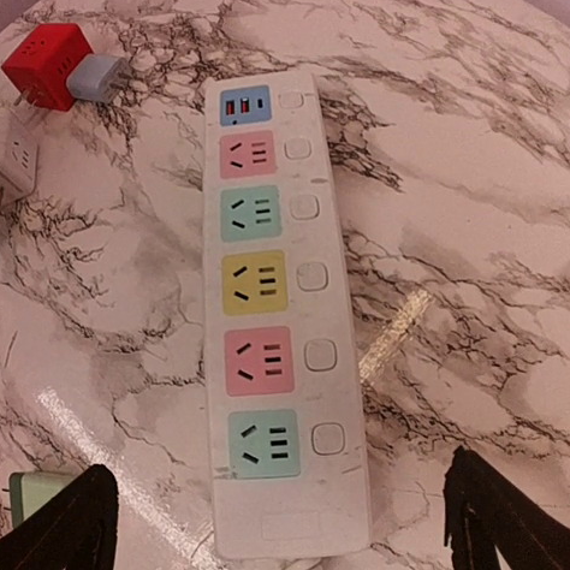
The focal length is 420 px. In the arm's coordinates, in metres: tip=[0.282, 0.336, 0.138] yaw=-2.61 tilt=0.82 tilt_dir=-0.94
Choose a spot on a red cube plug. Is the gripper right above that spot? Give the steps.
Red cube plug: pixel (42, 63)
Where the gripper would land: (295, 461)
Gap right in the image ≈ -0.195 m
Gap up in the image ≈ 0.280 m
Image right, in the arm's axes = (cos(yaw), sin(yaw)) = (cos(-2.61), sin(-2.61)) = (-0.862, -0.507)
Image up, in the arm's axes = (-sin(yaw), cos(yaw)) = (0.507, -0.862)
Move = gap right × image right + gap up × image up = -0.195 × (-0.862, -0.507) + 0.280 × (0.507, -0.862) = (0.310, -0.142) m
New position = tip + move = (0.282, 0.336) + (0.310, -0.142) = (0.592, 0.194) m
Length of the move = √(0.310² + (-0.142)²) = 0.341 m
Lined up (within 0.02 m)? 0.341 ≥ 0.02, so no
